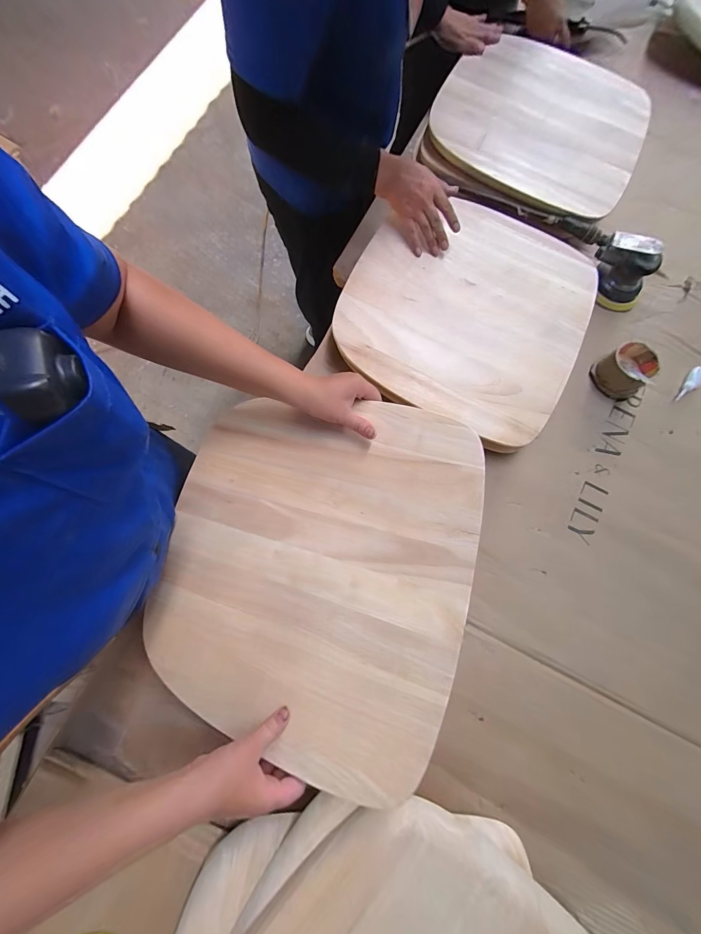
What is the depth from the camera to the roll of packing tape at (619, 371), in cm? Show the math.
Edge pixels: (598, 392), (650, 348)
True size across the line of sight ≈ 12.4 cm
Size in the image = √((650 - 598)² + (392 - 348)²) = 68 px
Focal length ≈ 330 px
Distance = focal length × true size / size in the image = 330 × 12.4 / 68 = 60.2 cm
